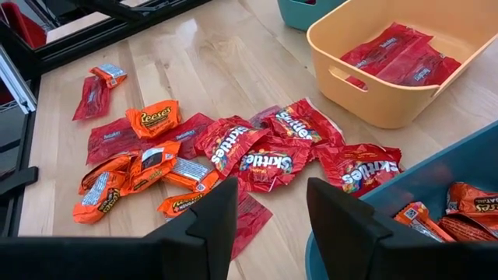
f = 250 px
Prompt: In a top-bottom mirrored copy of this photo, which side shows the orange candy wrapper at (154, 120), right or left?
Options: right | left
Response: left

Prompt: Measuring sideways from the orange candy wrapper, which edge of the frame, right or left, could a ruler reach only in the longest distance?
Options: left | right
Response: right

